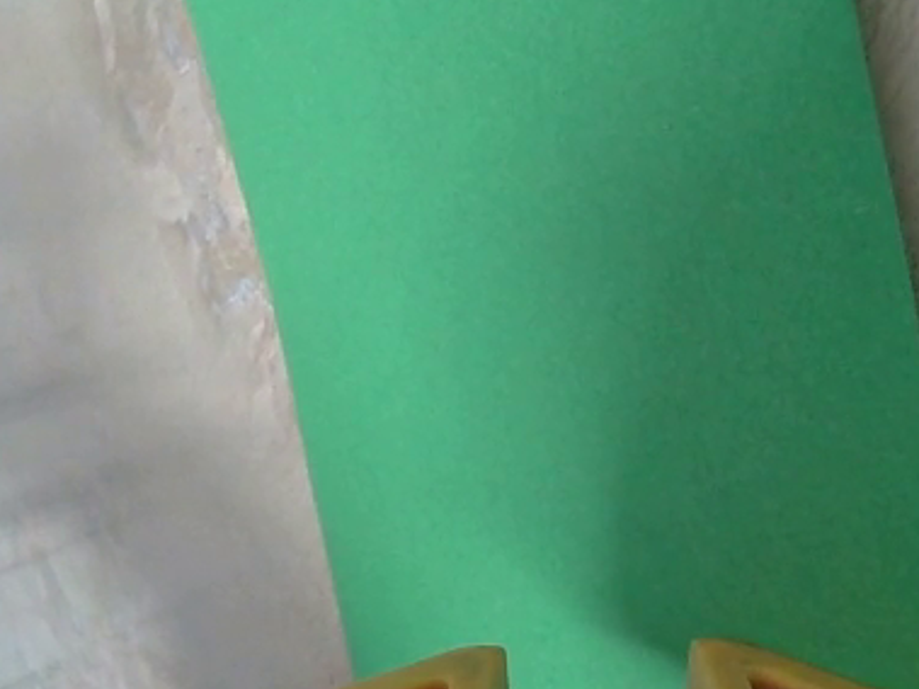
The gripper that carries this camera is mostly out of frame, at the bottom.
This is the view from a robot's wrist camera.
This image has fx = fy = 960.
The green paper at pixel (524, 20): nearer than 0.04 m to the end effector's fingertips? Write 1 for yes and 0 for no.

0

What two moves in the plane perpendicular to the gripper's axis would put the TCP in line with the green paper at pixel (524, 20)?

0.008 m left and 0.060 m up

